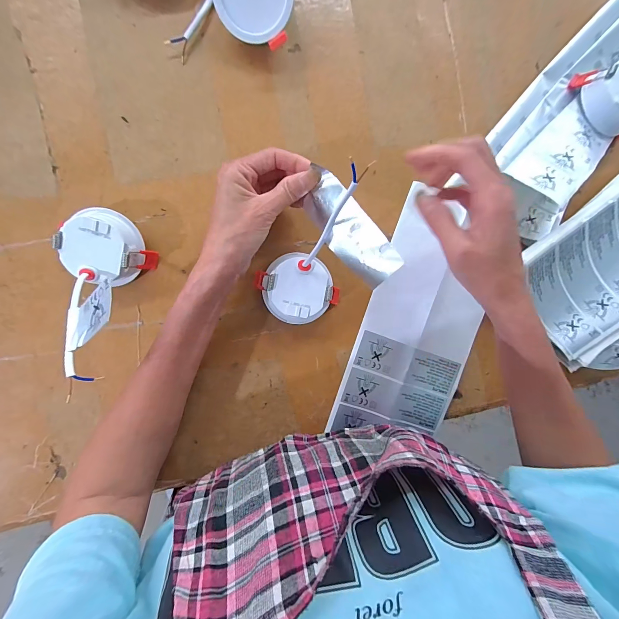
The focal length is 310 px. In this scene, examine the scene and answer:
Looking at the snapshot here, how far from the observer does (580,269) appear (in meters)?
0.349

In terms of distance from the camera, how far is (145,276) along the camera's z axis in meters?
0.314

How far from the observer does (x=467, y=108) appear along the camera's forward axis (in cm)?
34.8

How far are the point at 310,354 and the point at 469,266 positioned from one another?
17.7 cm

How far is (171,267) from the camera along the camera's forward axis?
1.047ft

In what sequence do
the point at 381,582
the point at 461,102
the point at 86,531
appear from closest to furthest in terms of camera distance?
the point at 381,582
the point at 86,531
the point at 461,102

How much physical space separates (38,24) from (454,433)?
1550 mm

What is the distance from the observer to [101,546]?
0.702 feet

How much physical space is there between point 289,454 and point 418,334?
186 mm

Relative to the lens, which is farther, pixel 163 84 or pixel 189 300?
pixel 163 84

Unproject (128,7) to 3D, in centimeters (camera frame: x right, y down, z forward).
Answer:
(-17.1, -28.5, 29.5)

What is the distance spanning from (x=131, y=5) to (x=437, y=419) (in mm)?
525

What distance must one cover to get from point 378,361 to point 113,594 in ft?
0.905

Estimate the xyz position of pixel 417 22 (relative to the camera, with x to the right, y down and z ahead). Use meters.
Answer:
(0.115, -0.306, 0.334)

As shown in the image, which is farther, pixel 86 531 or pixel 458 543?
pixel 86 531

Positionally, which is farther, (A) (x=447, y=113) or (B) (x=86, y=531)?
(A) (x=447, y=113)

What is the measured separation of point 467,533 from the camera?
7.26 inches

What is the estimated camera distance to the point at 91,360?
0.312 m

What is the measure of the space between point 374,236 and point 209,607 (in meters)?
0.244

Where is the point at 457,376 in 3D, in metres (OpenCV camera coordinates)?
(0.166, 0.075, 0.351)

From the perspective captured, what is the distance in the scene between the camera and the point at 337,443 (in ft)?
0.848

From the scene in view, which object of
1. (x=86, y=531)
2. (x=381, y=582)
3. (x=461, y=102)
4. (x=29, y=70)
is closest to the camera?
(x=381, y=582)

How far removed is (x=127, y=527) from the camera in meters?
0.244
